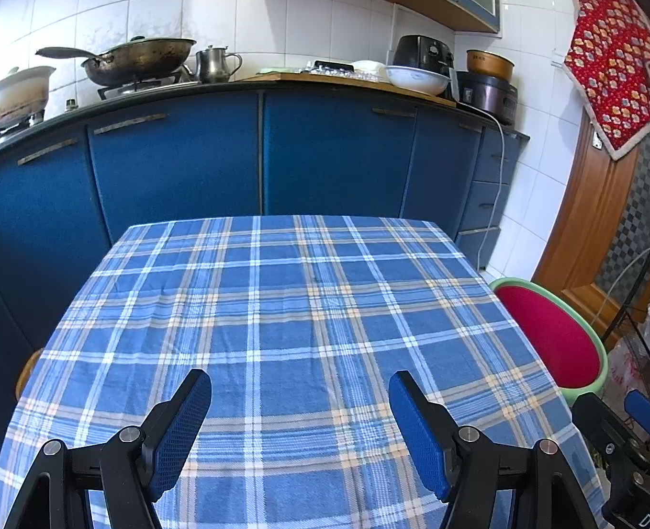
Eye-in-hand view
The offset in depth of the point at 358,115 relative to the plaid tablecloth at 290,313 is 390 mm.
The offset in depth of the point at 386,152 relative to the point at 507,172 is -369 mm.
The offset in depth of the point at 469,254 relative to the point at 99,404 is 1137 mm.
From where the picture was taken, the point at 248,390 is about 217 mm away.
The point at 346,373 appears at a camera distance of 240 mm.
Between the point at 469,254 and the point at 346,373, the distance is 1281 mm.
